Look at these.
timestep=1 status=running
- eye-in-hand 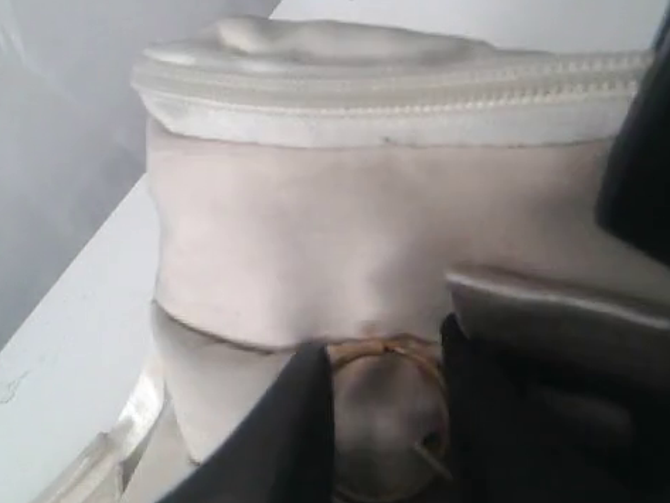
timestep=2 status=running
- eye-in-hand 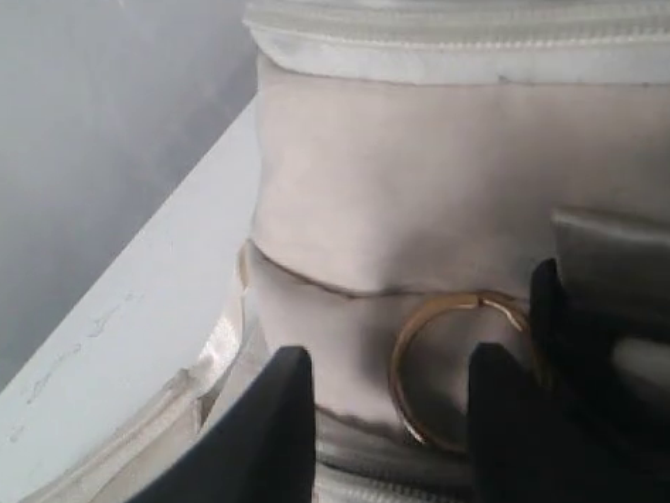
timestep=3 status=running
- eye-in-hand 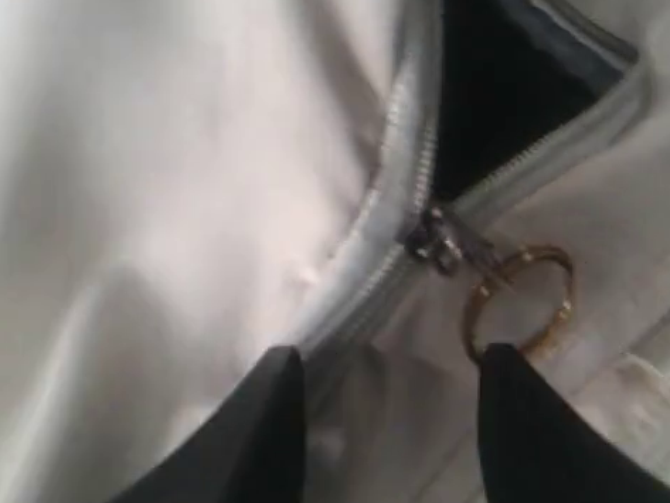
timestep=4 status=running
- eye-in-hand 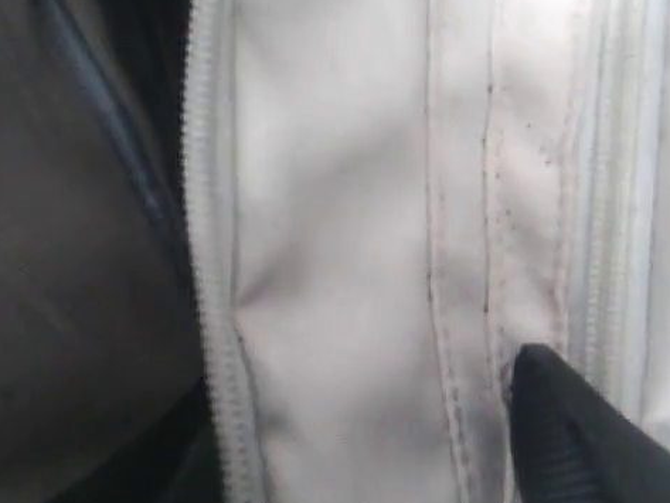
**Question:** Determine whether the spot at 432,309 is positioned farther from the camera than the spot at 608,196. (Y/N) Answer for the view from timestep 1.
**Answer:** Y.

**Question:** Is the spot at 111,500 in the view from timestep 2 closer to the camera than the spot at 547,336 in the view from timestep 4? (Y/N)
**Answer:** N.

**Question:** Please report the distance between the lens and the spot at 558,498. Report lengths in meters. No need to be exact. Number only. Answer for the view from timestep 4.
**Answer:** 0.09

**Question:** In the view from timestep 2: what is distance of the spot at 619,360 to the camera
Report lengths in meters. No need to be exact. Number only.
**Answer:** 0.11

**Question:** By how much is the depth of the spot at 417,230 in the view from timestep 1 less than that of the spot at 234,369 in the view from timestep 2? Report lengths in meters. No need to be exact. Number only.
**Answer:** 0.20

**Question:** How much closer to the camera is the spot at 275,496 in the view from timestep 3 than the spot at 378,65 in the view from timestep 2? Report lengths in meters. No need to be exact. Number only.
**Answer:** 0.02

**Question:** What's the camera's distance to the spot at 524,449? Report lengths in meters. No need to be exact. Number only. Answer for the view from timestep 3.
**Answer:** 0.09

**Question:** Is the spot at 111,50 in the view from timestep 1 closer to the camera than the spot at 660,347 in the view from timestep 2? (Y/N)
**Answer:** N.

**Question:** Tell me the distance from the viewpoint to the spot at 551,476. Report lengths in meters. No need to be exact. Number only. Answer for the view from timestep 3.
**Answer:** 0.08

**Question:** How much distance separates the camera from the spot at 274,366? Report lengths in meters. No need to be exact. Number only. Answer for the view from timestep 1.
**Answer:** 0.13

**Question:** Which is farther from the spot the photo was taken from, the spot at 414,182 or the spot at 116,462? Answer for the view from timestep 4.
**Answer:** spot at 414,182

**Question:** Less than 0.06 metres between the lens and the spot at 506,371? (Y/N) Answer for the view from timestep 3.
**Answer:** N.

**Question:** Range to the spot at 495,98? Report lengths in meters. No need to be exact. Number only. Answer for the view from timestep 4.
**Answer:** 0.12

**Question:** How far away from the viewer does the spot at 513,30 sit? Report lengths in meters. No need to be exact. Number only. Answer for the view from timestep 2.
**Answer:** 0.10

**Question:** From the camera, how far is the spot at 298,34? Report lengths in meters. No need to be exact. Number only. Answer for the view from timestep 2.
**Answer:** 0.13

